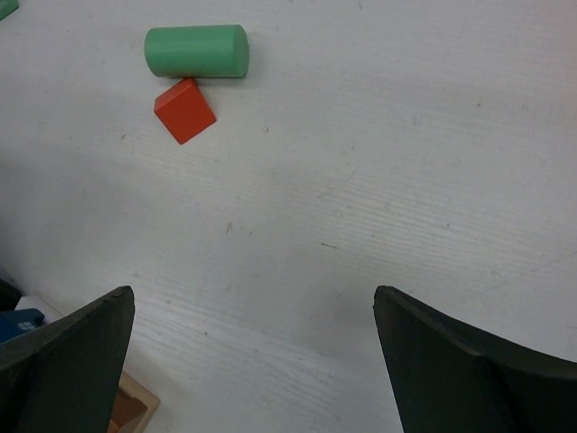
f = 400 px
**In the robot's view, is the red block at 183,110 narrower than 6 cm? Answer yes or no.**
Yes.

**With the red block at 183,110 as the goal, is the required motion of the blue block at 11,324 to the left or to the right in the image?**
Right.

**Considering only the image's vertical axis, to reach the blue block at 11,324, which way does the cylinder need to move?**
Down.

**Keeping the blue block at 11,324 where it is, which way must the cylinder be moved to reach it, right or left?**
Left.

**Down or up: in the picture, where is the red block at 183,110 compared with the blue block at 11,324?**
Up.

